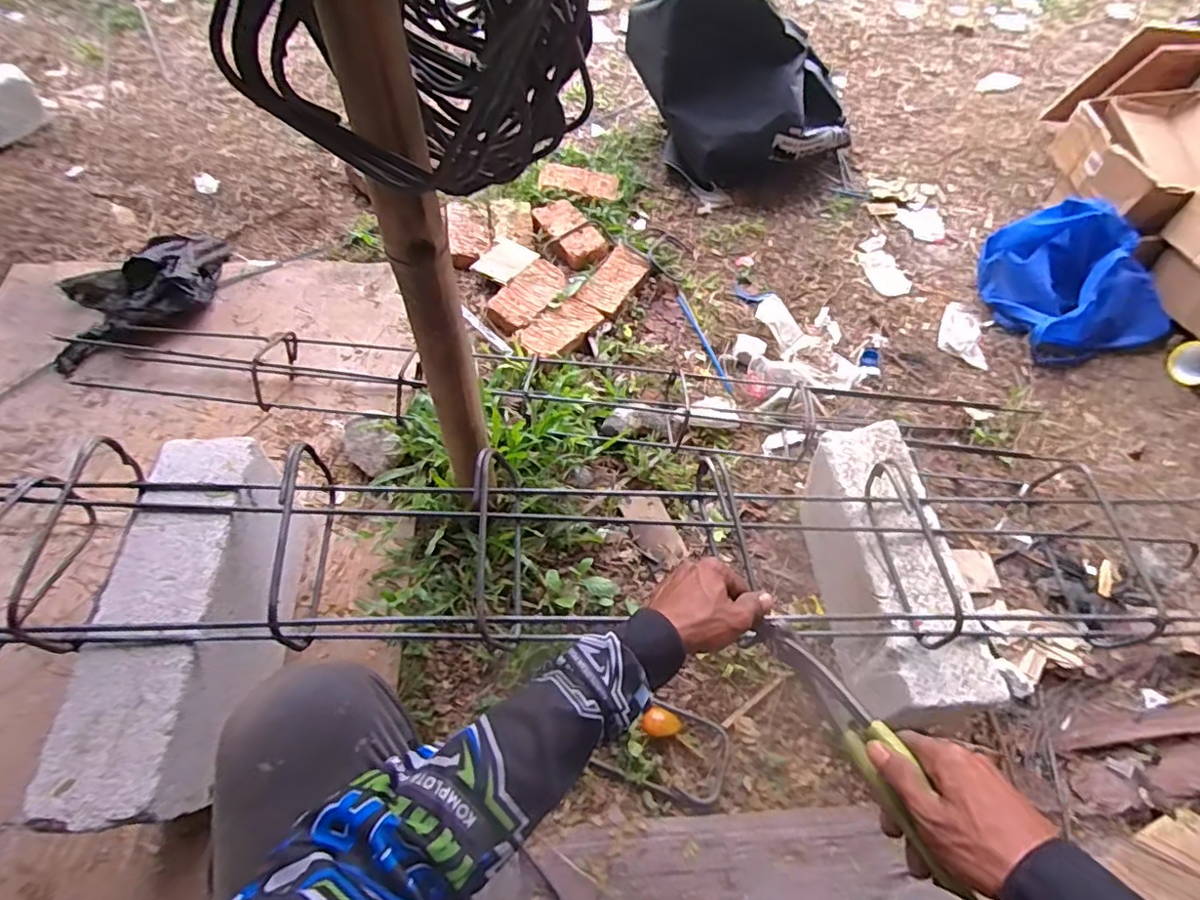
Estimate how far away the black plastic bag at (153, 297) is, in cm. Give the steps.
Opposite edges: (55, 358), (218, 287)
Actual span ≈ 30.5 cm
Span in pixels = sqrt((218 - 55)^2 + (358 - 287)^2) = 178 px
Focal length ≈ 570 px
Depth = focal length * actual span / span in pixels = 570 * 30.5 / 178 = 97.7 cm
